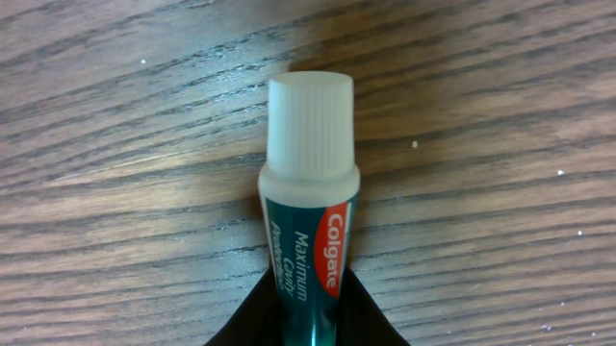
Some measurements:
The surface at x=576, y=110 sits 7 cm from the camera.
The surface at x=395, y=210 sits 8 cm from the camera.
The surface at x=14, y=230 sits 9 cm from the camera.
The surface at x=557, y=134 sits 8 cm from the camera.
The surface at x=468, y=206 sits 8 cm from the camera.
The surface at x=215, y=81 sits 7 cm from the camera.
